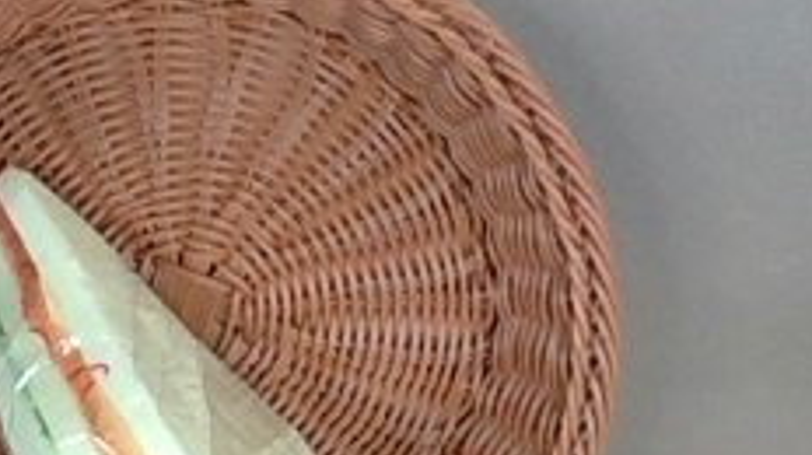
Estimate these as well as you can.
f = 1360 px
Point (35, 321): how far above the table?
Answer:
0.070m
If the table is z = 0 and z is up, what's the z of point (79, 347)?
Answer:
0.081m
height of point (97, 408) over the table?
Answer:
0.095m
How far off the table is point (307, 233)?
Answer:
0.018m
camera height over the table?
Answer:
0.484m
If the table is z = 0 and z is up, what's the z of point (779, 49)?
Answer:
0.000m
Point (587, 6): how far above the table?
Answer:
0.000m
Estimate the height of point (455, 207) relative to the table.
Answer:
0.015m
